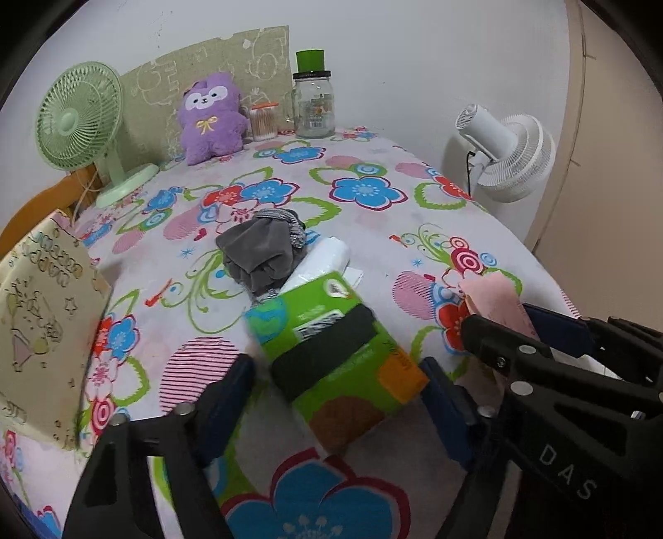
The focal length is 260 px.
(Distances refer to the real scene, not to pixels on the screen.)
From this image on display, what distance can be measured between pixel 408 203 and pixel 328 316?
0.578 feet

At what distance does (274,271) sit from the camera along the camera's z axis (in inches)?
5.69

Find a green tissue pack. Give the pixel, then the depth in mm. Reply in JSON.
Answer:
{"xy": [331, 331], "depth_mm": 107}

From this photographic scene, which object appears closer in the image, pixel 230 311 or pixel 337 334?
pixel 337 334

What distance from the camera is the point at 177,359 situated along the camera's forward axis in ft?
0.426

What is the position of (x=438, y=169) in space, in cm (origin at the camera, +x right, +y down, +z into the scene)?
(32.9, -37.8, 69.2)

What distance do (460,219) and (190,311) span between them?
0.244 metres

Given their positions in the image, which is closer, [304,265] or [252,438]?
[252,438]

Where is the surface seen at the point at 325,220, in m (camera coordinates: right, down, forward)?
(-0.008, -0.061, 0.218)

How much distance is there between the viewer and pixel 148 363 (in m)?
0.126

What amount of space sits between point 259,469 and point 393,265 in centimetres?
15.0

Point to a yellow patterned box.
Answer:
[42, 324]

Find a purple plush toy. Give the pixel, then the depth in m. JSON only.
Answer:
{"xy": [211, 118], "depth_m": 0.357}

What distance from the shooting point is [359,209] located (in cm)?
23.0

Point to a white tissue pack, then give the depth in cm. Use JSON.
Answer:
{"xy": [319, 257], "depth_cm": 15.3}

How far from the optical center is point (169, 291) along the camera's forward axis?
16.9 cm

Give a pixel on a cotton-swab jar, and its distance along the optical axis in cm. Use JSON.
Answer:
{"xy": [262, 120], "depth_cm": 42.4}

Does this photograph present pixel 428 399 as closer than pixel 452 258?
Yes

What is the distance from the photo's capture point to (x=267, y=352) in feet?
0.332

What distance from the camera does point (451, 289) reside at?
0.522 feet

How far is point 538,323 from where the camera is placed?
0.108 meters

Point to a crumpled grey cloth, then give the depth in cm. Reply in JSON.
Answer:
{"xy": [259, 253], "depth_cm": 14.1}

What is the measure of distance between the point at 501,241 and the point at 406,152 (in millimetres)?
246
